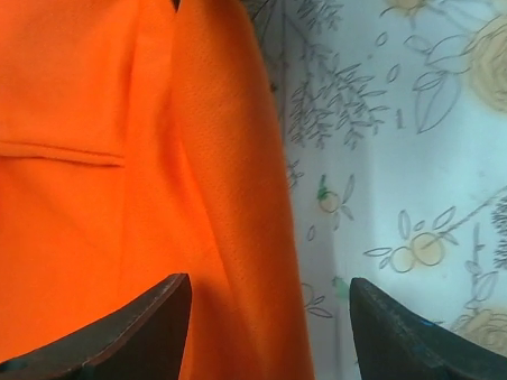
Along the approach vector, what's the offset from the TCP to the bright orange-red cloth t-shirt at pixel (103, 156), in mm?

Approximately 71 millimeters.

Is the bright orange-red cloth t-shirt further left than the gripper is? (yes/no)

Yes.

